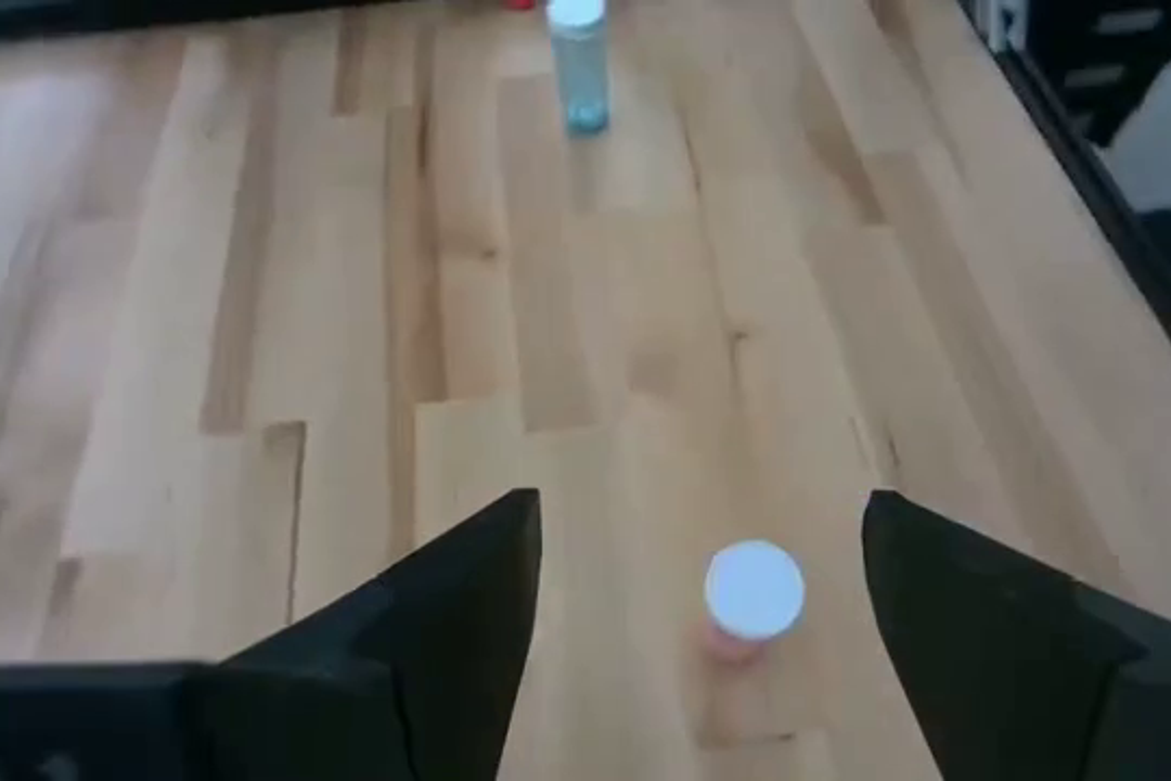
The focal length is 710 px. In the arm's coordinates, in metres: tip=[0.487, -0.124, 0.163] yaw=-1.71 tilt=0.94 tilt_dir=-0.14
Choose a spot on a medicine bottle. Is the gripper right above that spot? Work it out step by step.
Medicine bottle: pixel (757, 597)
Going straight down, the gripper lands at: (674, 704)
Gap right in the image ≈ 0.020 m
Gap up in the image ≈ 0.015 m
Image right, in the arm's axes = (cos(yaw), sin(yaw)) = (cos(-1.71), sin(-1.71)) = (-0.139, -0.990)
Image up, in the arm's axes = (-sin(yaw), cos(yaw)) = (0.990, -0.139)
Move = gap right * image right + gap up * image up = 0.020 * (-0.139, -0.990) + 0.015 * (0.990, -0.139) = (0.012, -0.022) m
Goal = tip + move = (0.487, -0.124) + (0.012, -0.022) = (0.499, -0.146) m
Distance to move = sqrt(0.012^2 + (-0.022)^2) = 0.025 m
Lined up (within 0.02 m)? 0.025 >= 0.02, so no
